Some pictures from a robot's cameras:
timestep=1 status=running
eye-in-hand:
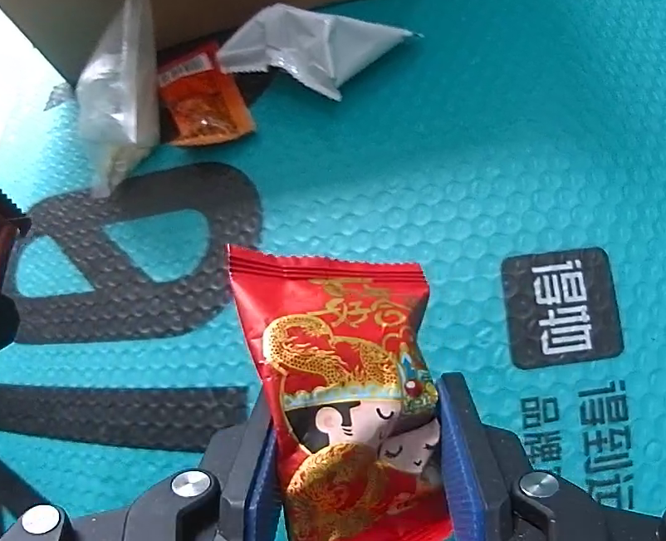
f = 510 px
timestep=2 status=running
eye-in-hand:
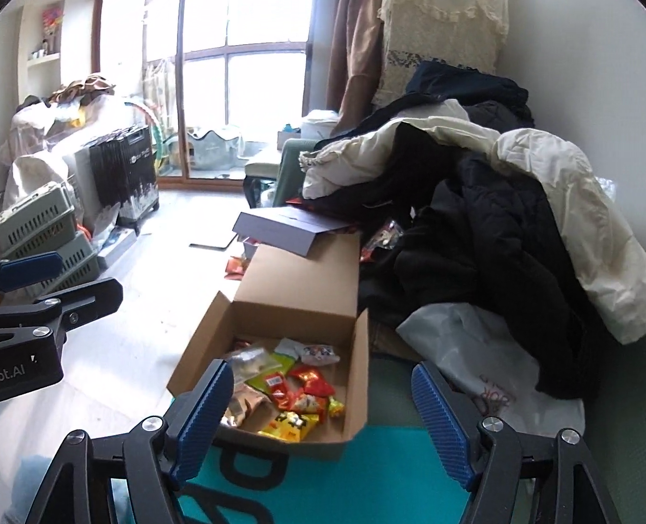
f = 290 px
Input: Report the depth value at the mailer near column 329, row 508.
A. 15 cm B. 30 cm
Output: B
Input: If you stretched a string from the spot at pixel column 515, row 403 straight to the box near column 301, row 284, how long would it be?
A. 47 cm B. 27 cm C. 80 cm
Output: A
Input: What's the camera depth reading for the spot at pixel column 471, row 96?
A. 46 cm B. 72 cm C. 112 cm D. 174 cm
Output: B
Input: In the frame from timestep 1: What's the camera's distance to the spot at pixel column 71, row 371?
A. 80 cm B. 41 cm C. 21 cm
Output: C
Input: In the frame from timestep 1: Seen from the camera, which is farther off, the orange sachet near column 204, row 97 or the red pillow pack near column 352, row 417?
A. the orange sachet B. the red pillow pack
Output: A
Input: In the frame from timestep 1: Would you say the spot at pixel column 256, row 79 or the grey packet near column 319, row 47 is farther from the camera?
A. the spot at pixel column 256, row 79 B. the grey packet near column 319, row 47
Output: A
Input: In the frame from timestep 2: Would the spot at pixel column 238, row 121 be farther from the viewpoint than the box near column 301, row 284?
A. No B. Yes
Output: B
